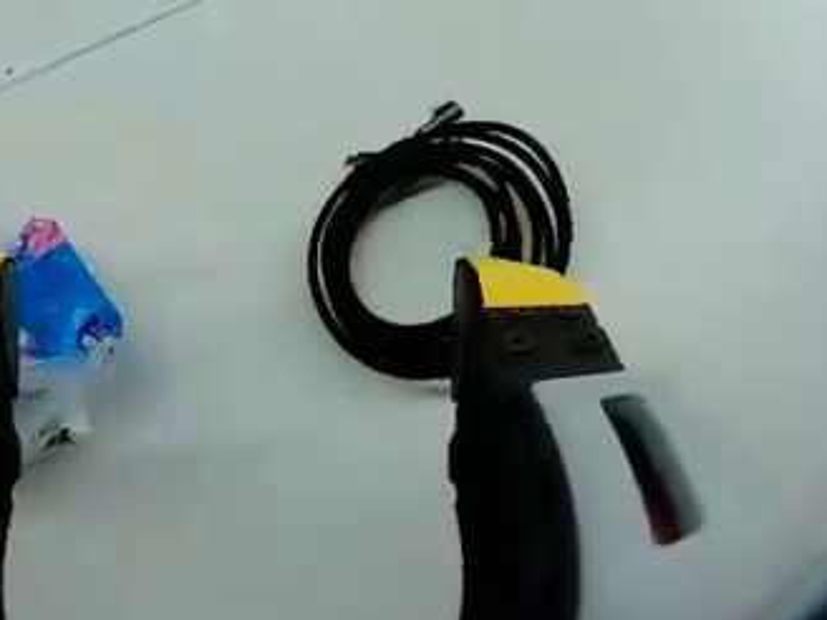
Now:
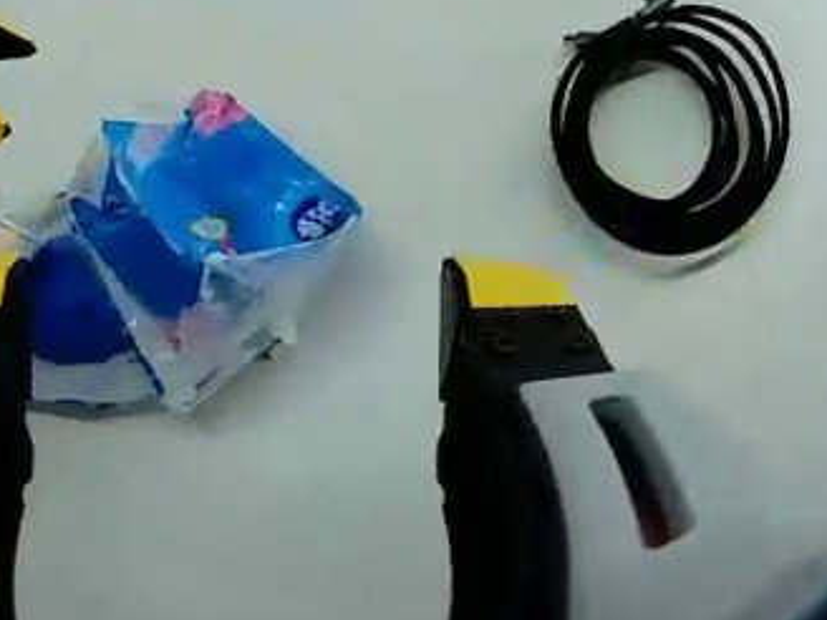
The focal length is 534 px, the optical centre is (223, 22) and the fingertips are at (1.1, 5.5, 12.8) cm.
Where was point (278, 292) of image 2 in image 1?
[56, 391]
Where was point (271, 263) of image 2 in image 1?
[53, 368]
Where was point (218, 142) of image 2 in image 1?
[41, 263]
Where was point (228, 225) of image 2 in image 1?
[30, 335]
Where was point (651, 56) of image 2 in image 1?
[437, 171]
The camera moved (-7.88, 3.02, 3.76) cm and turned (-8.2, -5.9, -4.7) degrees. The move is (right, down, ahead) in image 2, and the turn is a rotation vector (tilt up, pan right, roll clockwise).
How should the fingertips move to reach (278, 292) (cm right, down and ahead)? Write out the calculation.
Match in image 1: (56, 391)
Lens distortion: too large to triangulate
Depth ~ 16.0 cm
Right of the camera ~ 1.8 cm
Down from the camera ~ 8.9 cm
From the fingertips = (right, down, depth) - fingertips = (1.8, 8.9, 16.0) - (1.1, 5.5, 12.8) = (0.7, 3.4, 3.2) cm
Between the fingers? no
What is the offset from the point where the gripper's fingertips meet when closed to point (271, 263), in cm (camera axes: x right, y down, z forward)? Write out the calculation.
Match in image 1: (53, 368)
Lens distortion: too large to triangulate
Depth ~ 15.6 cm
Right of the camera ~ 1.5 cm
Down from the camera ~ 7.6 cm
From the fingertips = (right, down, depth) - fingertips = (1.5, 7.6, 15.6) - (1.1, 5.5, 12.8) = (0.4, 2.1, 2.8) cm
Between the fingers? no
